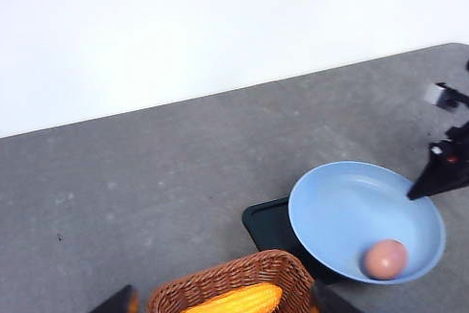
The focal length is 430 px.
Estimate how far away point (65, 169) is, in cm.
75.3
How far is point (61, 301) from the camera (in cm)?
56.8
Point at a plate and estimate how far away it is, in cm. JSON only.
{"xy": [346, 205], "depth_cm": 66.7}
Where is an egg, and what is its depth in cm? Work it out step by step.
Location: (386, 257)
Edge pixels: (385, 239), (385, 279)
Size in pixels = 279 - 239 = 40 px
Real size ≈ 5.2 cm
Depth = focal length × real size / size in pixels = 430 × 5.2 / 40 = 55.9 cm
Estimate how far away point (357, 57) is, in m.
1.056
